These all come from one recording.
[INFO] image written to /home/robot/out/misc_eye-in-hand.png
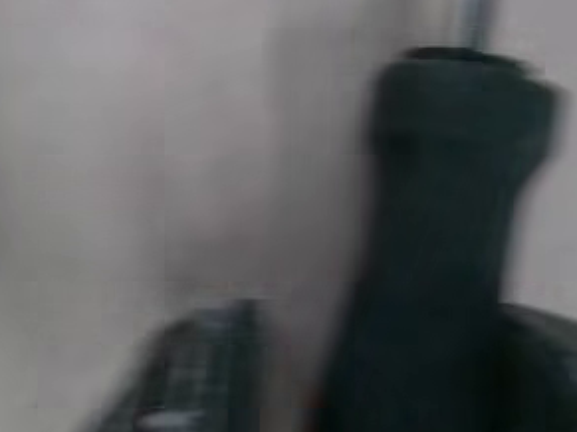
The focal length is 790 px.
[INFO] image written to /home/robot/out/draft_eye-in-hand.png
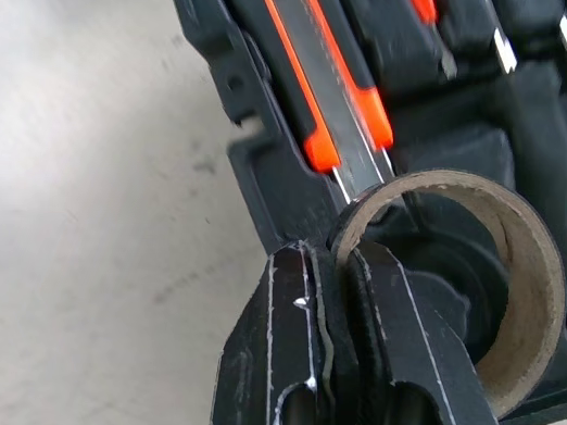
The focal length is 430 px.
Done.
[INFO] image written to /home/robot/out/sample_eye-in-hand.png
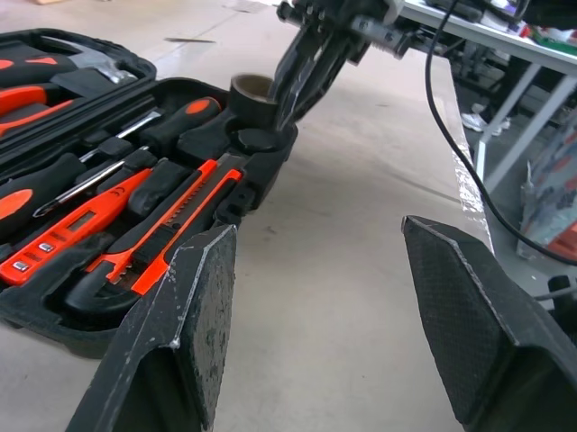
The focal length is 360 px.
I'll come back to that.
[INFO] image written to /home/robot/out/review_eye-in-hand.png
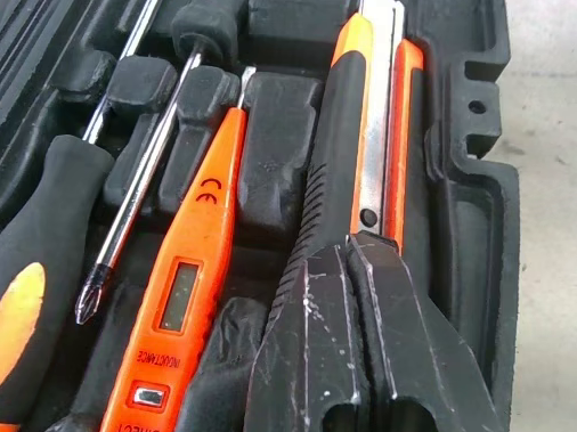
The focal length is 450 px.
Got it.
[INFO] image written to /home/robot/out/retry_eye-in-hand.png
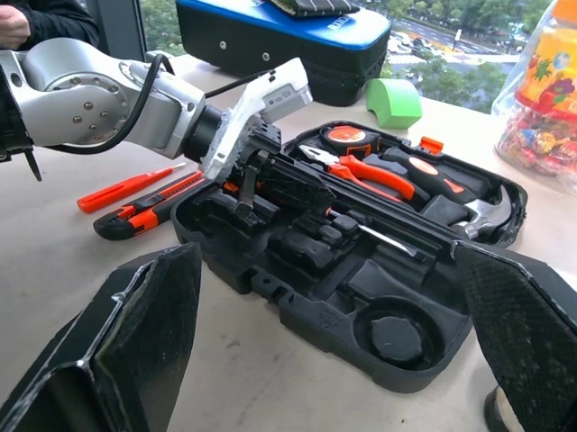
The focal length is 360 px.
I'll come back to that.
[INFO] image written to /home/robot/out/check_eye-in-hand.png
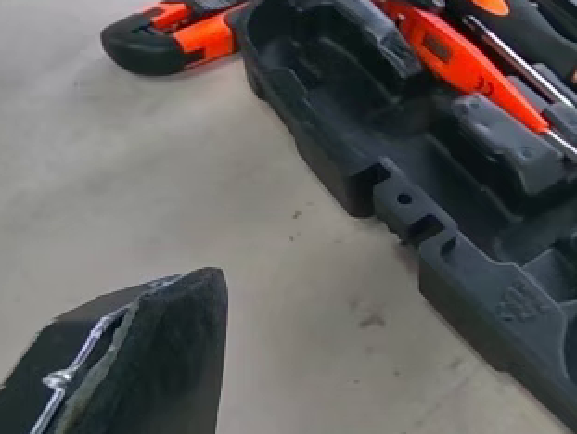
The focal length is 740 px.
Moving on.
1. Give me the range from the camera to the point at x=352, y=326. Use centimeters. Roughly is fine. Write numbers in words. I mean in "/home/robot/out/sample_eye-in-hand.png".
twenty-one centimetres
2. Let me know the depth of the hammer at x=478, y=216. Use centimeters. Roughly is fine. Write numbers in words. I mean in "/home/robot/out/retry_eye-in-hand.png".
thirty-three centimetres
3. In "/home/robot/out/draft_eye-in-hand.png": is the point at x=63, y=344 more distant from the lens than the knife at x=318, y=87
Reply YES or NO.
YES
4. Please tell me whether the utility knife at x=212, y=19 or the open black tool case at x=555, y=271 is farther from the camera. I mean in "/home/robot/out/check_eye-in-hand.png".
the utility knife
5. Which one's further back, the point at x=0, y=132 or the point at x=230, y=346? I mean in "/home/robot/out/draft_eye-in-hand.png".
the point at x=0, y=132
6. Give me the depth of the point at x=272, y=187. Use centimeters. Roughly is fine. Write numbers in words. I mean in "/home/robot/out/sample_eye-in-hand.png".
twenty-eight centimetres
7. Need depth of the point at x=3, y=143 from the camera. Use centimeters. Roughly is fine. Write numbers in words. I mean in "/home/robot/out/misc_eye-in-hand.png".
ten centimetres
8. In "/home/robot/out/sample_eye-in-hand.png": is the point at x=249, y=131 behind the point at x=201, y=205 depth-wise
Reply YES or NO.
YES
